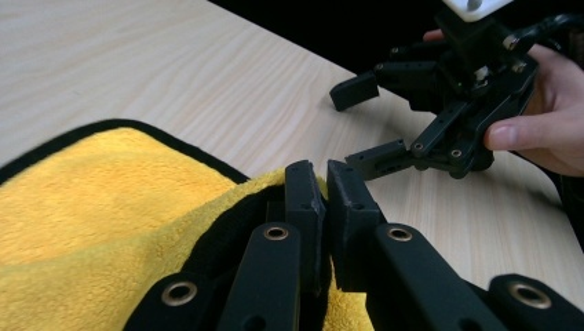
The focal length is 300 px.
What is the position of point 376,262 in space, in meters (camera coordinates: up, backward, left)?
(-0.022, -0.068, -0.019)

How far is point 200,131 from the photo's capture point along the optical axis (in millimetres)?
206

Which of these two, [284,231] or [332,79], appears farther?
[332,79]

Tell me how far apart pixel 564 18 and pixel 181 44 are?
27.4 cm

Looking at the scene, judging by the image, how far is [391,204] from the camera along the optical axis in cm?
21.5

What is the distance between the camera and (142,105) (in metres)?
0.205

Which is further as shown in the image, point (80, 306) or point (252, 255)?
point (80, 306)

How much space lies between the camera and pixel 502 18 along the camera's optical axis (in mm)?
167

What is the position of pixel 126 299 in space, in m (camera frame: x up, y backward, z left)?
(-0.045, -0.099, 0.055)

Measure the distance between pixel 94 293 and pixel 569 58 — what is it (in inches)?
10.98

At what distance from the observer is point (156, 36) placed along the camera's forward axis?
0.875 ft

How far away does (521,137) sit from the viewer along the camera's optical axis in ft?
0.582

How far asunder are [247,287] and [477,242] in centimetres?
21.7

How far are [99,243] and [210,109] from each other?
12.1 cm

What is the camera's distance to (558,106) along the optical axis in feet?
0.616

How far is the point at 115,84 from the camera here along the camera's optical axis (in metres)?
0.210

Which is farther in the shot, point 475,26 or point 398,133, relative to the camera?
point 398,133

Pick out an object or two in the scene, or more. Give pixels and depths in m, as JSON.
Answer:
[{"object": "cloth", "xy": [103, 207], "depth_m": 0.146}]
